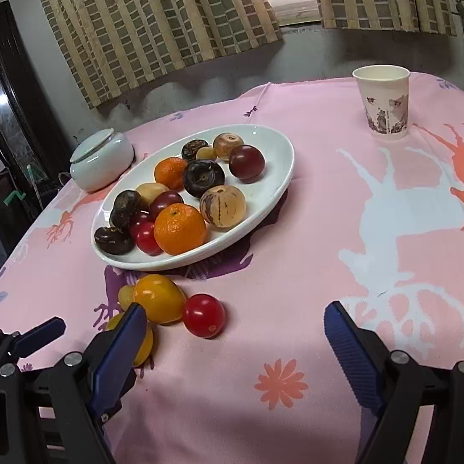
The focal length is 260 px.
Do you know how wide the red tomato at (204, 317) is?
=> about 3.0 cm
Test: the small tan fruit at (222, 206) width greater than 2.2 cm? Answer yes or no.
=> yes
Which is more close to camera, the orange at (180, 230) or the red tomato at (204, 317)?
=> the red tomato
